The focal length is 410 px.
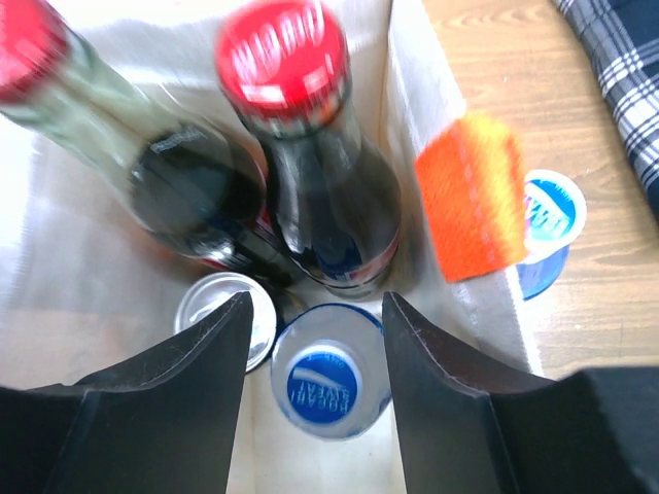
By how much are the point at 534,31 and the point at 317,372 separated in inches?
15.69

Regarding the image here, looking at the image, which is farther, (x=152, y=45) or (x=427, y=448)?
(x=152, y=45)

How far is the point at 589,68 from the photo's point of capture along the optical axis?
1.203 feet

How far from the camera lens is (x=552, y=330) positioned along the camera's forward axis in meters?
0.328

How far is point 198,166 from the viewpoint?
0.155 meters

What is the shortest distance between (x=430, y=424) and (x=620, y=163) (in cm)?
37.0

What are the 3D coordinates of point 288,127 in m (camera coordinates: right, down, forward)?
(-0.009, -0.026, 0.087)

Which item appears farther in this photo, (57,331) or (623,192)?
(623,192)

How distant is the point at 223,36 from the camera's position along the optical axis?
8.1 centimetres

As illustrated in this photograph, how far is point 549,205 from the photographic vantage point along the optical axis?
14.3 cm

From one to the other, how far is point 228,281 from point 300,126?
0.459 feet

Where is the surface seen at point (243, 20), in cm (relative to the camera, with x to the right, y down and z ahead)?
(-1.8, -4.6, 8.0)

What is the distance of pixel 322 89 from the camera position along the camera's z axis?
80mm

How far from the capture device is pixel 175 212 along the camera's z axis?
16.0 centimetres

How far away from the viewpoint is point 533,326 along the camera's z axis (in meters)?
0.330

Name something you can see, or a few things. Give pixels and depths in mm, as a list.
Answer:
- beverage (330,386): 139 mm
- silver can (204,297): 212 mm
- blue-capped bottle (551,211): 143 mm

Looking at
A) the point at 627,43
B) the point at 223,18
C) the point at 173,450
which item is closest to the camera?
the point at 173,450

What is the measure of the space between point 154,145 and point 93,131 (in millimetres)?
31
